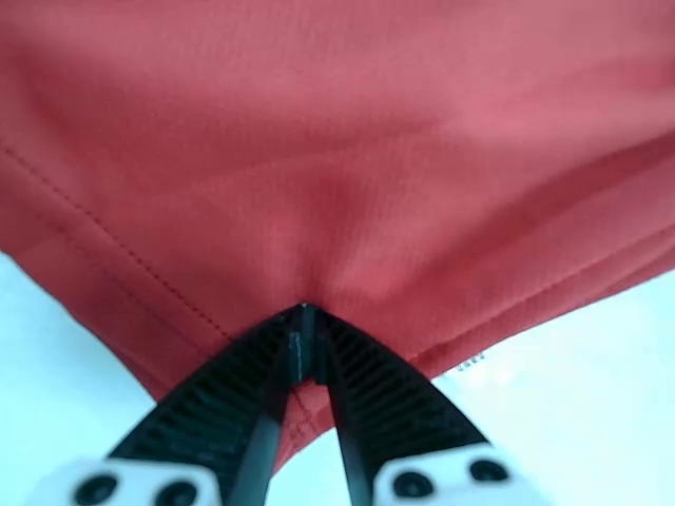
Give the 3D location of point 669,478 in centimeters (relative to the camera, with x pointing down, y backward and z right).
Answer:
(7.4, -15.5, 10.9)

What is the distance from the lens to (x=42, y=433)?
0.13 m

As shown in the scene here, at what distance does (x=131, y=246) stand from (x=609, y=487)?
0.16 metres

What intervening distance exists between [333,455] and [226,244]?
7.6 cm

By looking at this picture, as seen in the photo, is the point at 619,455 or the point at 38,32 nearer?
the point at 38,32

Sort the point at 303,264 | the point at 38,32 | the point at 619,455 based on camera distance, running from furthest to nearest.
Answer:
1. the point at 619,455
2. the point at 303,264
3. the point at 38,32

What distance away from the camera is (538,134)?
0.392 ft

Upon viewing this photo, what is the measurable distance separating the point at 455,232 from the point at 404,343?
33 millimetres

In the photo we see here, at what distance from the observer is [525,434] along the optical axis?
0.469 ft

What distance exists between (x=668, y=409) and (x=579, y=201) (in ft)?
0.23

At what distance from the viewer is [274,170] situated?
0.11 meters

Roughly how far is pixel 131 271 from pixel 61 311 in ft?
0.06

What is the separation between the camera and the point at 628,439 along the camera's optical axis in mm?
145

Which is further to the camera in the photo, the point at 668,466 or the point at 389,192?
the point at 668,466

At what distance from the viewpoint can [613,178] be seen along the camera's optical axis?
12.9 centimetres

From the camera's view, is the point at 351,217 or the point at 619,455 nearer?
the point at 351,217

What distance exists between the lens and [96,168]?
10.7 cm

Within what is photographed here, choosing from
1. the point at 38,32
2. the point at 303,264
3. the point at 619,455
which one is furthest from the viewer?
the point at 619,455

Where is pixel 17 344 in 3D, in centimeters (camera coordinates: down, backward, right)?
(2.3, -11.9, -8.0)

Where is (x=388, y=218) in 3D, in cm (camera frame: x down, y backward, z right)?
(-0.9, -11.7, 1.3)

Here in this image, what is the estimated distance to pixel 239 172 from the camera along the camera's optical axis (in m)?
0.11

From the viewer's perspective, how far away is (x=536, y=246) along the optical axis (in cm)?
12.8
